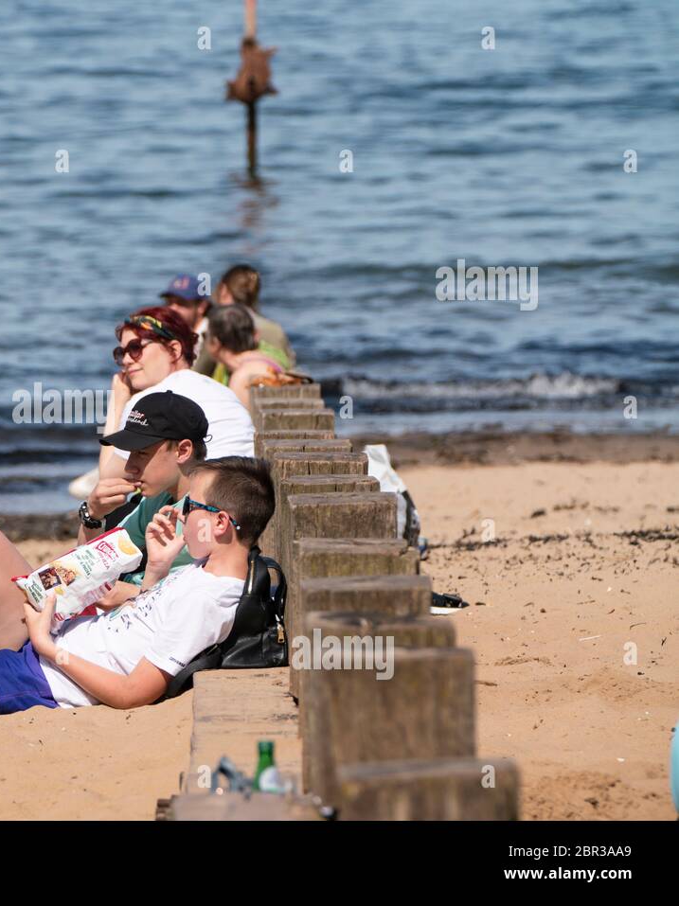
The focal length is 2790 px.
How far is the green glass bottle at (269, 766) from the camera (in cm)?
605.5
